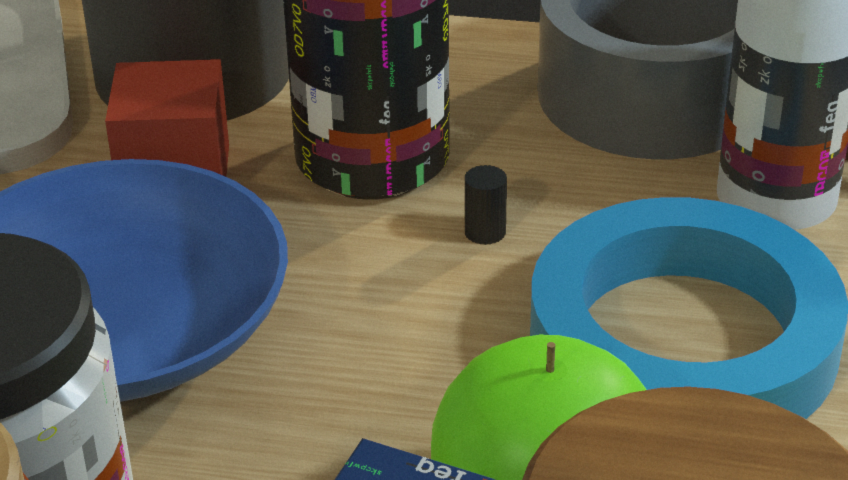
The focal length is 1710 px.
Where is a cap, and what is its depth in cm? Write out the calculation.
Location: (485, 204)
Edge pixels: (485, 165), (485, 244)
Size in pixels = 244 - 165 = 79 px
Actual size ~ 3.1 cm
Distance = focal length * actual size / size in pixels = 1710 * 3.1 / 79 = 67.1 cm
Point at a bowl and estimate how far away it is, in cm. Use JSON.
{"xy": [159, 260], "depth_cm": 66.0}
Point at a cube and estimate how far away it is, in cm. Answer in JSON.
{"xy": [169, 113], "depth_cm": 67.2}
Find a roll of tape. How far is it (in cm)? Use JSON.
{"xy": [637, 78], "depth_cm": 69.3}
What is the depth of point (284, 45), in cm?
75.5
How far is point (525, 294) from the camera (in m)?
0.65
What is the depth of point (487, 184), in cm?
65.9
